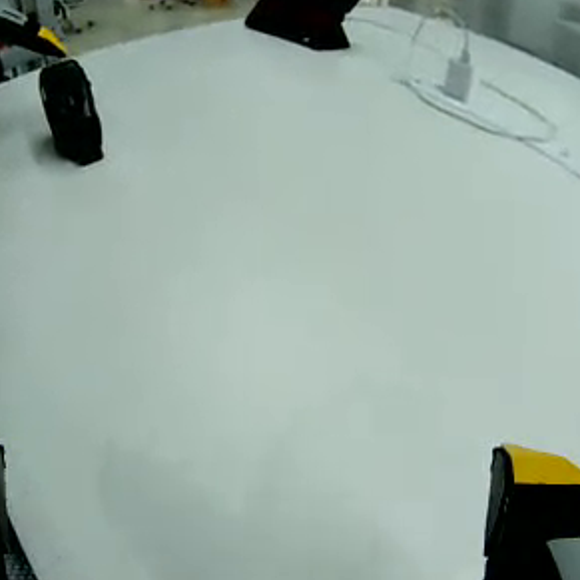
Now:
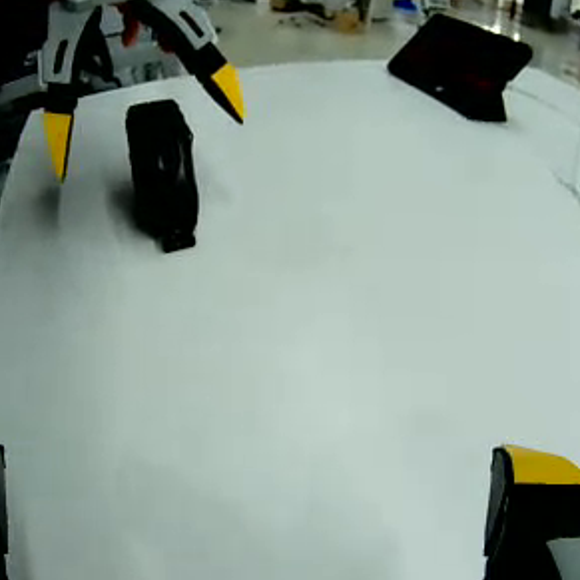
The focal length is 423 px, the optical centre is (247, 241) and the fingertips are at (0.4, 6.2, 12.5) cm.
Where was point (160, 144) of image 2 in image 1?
[67, 86]
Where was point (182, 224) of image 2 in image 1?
[91, 144]
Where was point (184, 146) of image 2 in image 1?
[86, 88]
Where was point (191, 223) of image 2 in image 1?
[98, 141]
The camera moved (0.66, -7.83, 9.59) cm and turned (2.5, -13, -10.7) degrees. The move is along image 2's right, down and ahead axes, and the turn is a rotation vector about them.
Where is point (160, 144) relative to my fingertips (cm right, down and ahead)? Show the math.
Match in image 1: (67, 86)
Lens distortion: too large to triangulate
Depth by eye: about 28.8 cm
Right of the camera: about -6.1 cm
Down from the camera: about -6.9 cm
From the fingertips = (right, down, depth) - fingertips = (-6.1, -6.9, 28.8) - (0.4, 6.2, 12.5) = (-6.5, -13.1, 16.3) cm
Between the fingers? no
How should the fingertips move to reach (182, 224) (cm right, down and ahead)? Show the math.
Match in image 1: (91, 144)
Lens distortion: too large to triangulate
Depth by eye: about 30.2 cm
Right of the camera = (x - centre x) * depth / focal length = (182 - 247) * 30.2 / 423 = -4.6 cm
Down from the camera = (y - centre y) * depth / focal length = (224 - 241) * 30.2 / 423 = -1.2 cm
From the fingertips = (right, down, depth) - fingertips = (-4.6, -1.2, 30.2) - (0.4, 6.2, 12.5) = (-5.0, -7.4, 17.7) cm
Between the fingers? no
